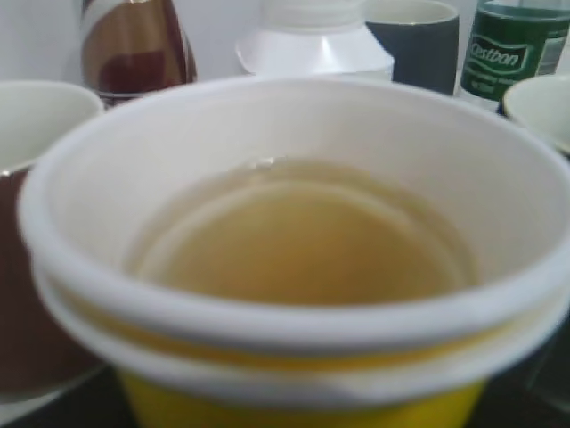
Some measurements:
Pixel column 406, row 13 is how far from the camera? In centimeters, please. 28.5 cm
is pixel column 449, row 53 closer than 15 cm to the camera no
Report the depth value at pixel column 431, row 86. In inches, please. 10.3 in
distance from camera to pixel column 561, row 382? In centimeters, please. 13.9 cm
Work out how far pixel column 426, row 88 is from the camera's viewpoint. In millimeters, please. 259 mm
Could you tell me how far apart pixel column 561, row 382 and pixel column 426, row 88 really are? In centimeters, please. 17.1 cm
